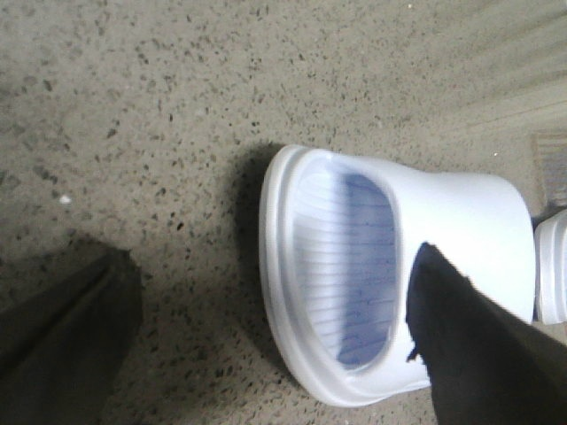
distance camera pixel (42, 159)

11.9cm

Pixel (443, 193) is it farther from camera than pixel (114, 171)? (Y/N)

Y

Say the depth of pixel (399, 222).

16.0cm

Give an estimate of the distance between pixel (399, 222) and pixel (93, 258).

10.3cm

how far away is pixel (202, 124) from the camera in this shot

15.7cm

Where along the depth axis is pixel (93, 258), counting from the camera?

12.4cm

